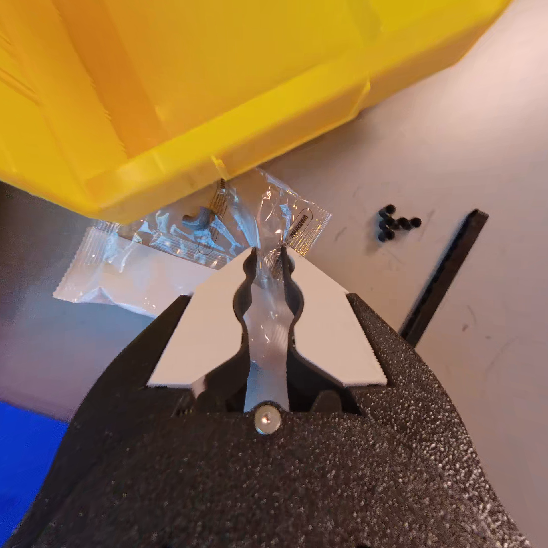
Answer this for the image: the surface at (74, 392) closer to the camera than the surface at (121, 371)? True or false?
False

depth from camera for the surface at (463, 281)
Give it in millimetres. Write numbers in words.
One hundred fifty-two millimetres

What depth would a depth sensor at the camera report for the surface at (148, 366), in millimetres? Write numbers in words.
Sixty-eight millimetres

